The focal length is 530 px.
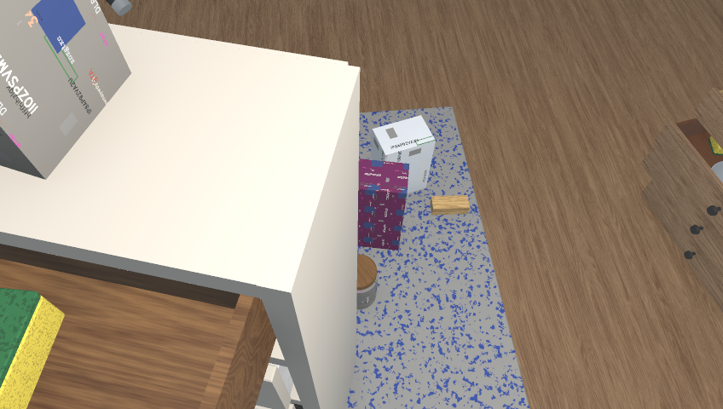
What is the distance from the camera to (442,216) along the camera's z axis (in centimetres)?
104.4

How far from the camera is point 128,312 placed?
378 mm

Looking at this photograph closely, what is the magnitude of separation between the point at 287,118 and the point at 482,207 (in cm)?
159.6

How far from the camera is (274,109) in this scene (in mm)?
318

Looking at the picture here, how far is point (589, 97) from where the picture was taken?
6.973 ft

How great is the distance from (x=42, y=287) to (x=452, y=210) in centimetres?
76.6

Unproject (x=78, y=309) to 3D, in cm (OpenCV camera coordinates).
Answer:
(-20.3, 7.5, 37.9)

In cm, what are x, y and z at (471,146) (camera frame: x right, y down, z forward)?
(41.3, -21.5, 198.2)

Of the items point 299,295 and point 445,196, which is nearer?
point 299,295

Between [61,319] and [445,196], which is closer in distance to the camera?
[61,319]

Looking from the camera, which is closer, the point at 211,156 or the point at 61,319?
the point at 211,156

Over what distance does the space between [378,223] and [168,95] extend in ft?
2.065

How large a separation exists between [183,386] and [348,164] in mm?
184

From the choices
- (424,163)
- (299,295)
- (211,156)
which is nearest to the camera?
(299,295)

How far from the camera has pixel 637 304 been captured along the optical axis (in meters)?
1.655

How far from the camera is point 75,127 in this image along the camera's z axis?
29.8cm

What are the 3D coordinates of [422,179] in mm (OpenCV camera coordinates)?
(120, -50, 1046)

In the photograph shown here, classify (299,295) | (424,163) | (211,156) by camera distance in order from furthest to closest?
(424,163) → (211,156) → (299,295)

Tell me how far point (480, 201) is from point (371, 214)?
1031 mm

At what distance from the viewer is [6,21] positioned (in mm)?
238

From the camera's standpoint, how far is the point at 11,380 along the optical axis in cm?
32.4

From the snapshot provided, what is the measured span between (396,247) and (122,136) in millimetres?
727

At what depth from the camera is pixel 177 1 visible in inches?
94.99
